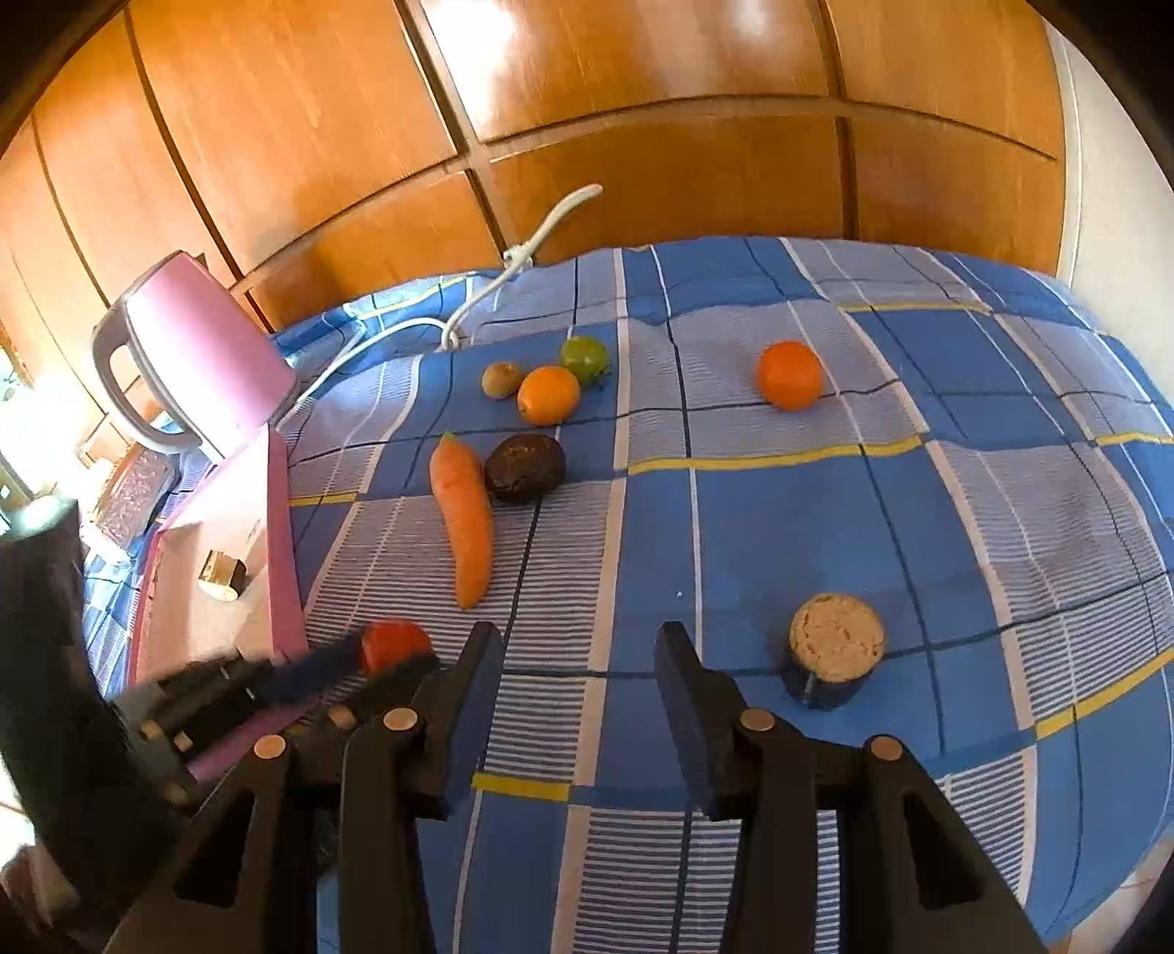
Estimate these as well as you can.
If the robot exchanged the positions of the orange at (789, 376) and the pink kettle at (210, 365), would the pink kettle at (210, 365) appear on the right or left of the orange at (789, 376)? Right
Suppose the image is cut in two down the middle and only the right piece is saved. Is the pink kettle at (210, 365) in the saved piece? No
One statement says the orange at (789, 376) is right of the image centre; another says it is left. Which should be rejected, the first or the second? The second
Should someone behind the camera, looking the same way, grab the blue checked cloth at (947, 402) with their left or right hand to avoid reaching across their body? Right
